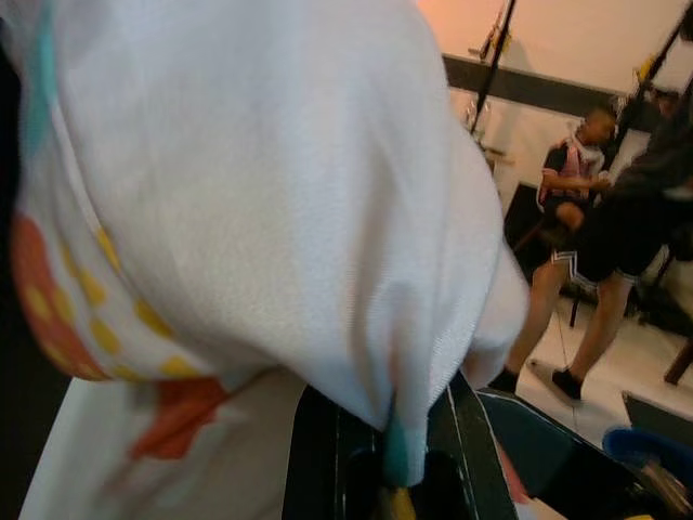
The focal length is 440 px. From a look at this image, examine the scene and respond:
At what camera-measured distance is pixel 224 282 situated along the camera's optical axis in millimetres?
72

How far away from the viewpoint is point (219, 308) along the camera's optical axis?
72mm

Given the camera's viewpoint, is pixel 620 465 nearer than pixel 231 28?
No

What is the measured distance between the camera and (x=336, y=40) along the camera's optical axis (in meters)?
0.087

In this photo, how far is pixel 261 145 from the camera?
8.0cm

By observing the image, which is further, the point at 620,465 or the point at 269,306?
the point at 620,465

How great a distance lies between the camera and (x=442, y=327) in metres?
0.067

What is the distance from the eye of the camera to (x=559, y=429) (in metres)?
0.156

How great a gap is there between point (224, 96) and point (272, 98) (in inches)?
0.44

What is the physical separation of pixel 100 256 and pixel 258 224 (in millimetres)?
50

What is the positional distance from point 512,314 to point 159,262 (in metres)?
0.070

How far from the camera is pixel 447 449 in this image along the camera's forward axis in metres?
0.068

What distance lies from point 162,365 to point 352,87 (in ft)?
0.251

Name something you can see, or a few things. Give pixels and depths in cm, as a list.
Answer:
- pillow (271, 216): 7.5 cm

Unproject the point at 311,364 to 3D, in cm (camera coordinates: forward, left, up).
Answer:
(6.5, 0.6, -1.6)

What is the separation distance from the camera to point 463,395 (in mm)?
73

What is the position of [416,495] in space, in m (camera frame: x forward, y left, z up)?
(0.067, -0.010, -0.036)
